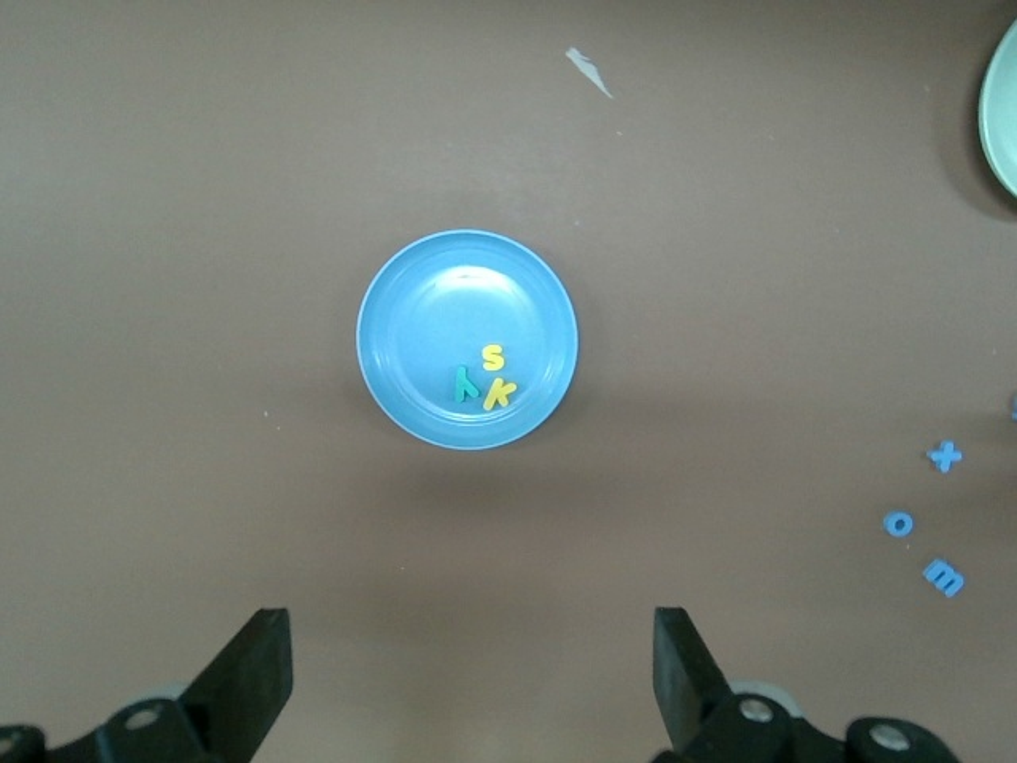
The z-distance from the camera to the blue plate at column 445, row 302 is 0.562 m.
The estimated width of the blue plate at column 445, row 302 is 0.199 m.
